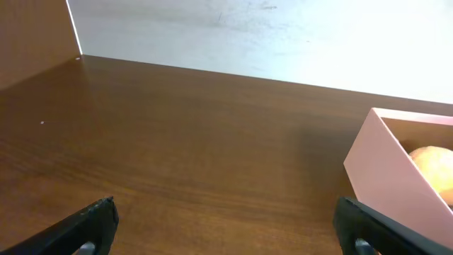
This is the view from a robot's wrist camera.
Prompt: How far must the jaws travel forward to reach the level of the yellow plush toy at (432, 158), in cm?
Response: Approx. 14.7 cm.

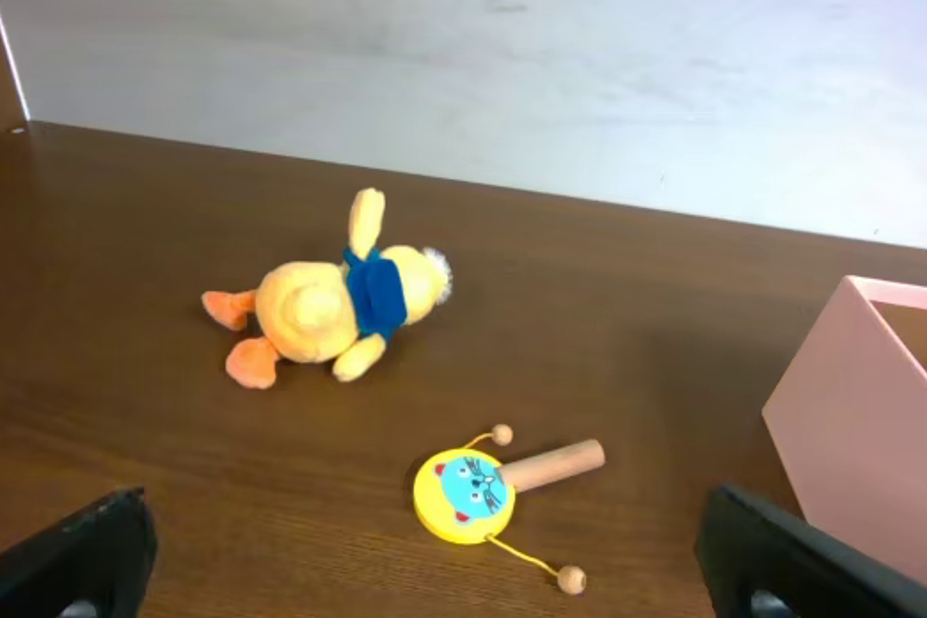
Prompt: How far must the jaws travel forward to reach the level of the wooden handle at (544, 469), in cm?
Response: Approx. 16.0 cm.

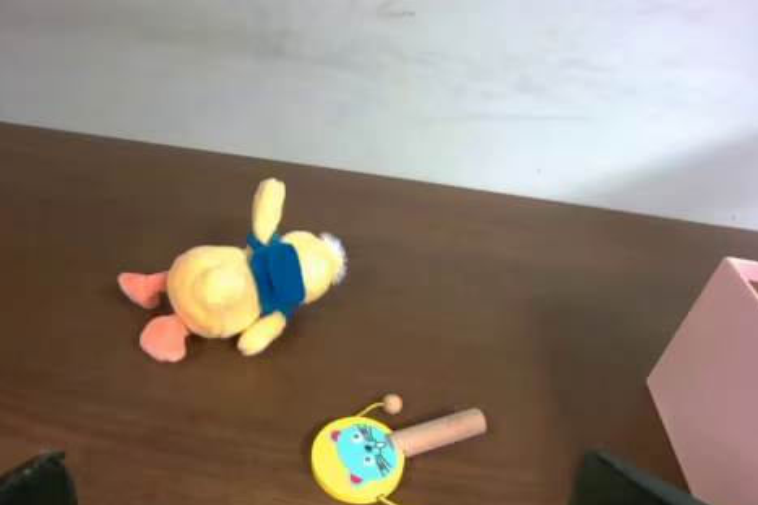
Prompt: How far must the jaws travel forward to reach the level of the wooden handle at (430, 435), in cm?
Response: Approx. 16.0 cm.

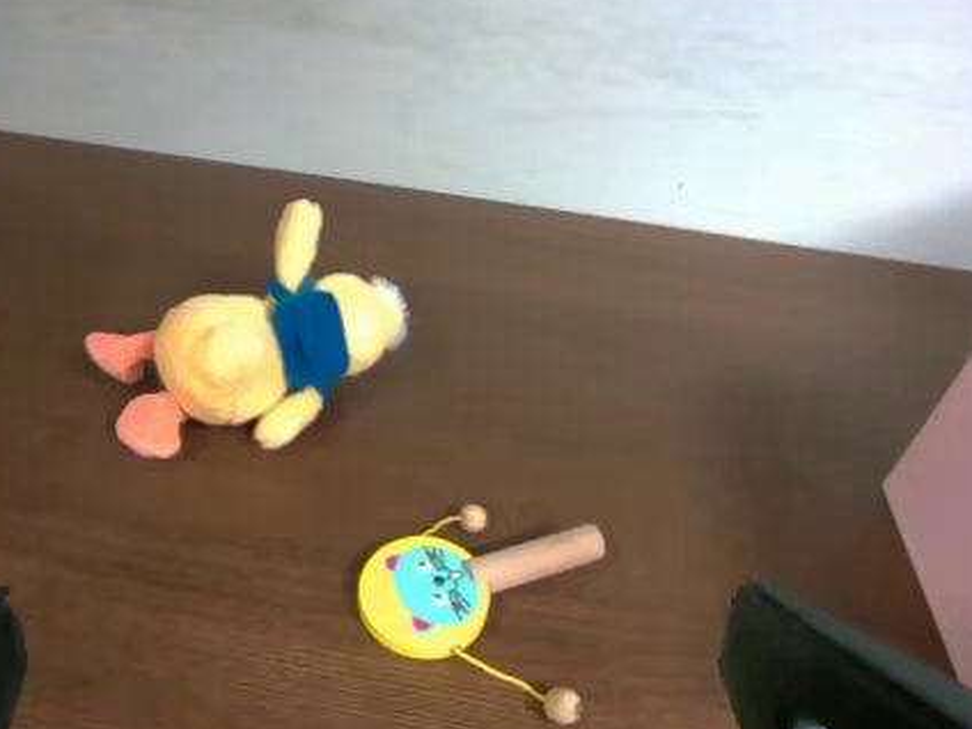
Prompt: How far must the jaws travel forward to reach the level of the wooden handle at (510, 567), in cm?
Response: Approx. 15.7 cm.

